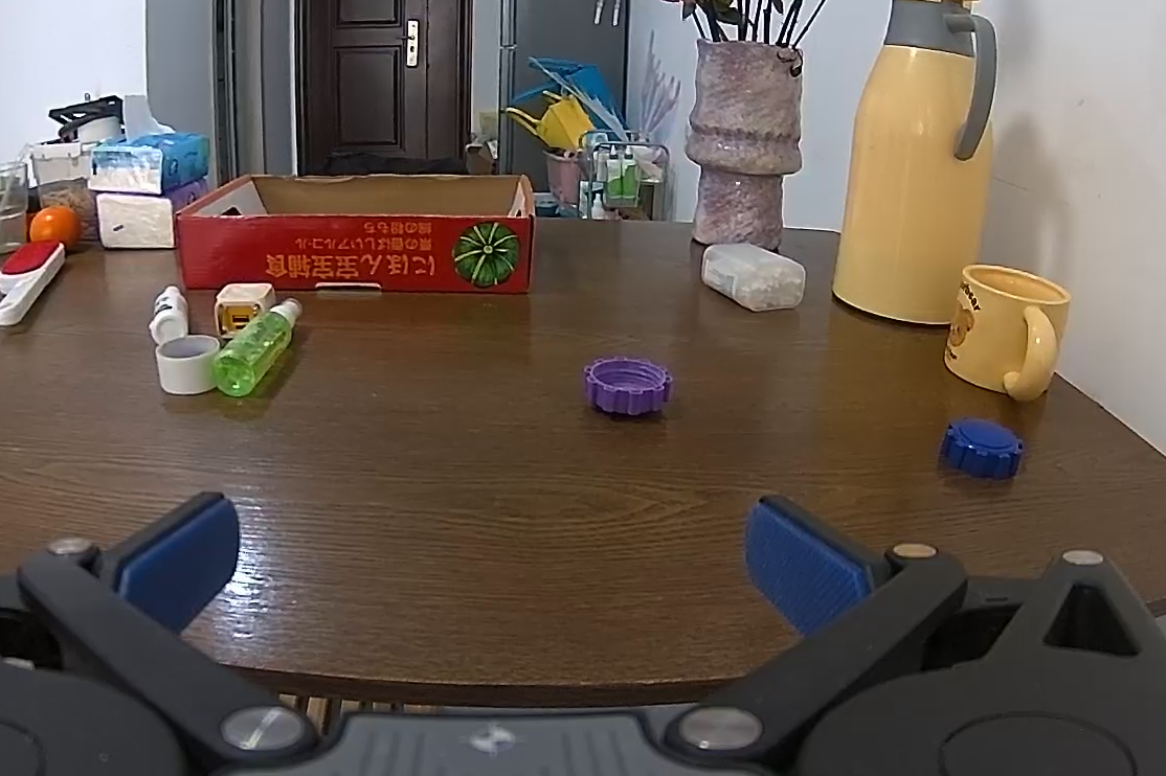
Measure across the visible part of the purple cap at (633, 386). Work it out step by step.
Real size: about 5.5 cm
Edge pixels: (583, 386), (671, 386)
Apparent size = 671 - 583 = 88 px
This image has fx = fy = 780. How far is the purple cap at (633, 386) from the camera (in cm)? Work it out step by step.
Depth = focal length * real size / apparent size = 780 * 5.5 / 88 = 48.8 cm
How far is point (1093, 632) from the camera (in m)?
0.065
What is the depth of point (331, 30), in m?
4.899
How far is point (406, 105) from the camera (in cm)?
507.9
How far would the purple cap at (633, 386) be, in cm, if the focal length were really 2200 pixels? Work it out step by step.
Depth = focal length * real size / apparent size = 2200 * 5.5 / 88 = 137.5 cm
